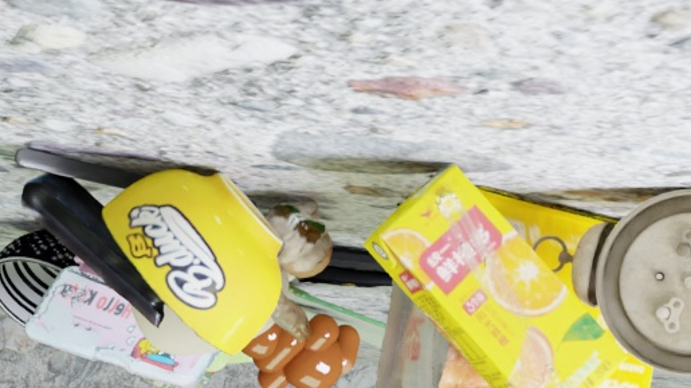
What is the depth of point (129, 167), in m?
0.76
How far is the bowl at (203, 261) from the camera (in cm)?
72.6
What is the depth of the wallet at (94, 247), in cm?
75.5
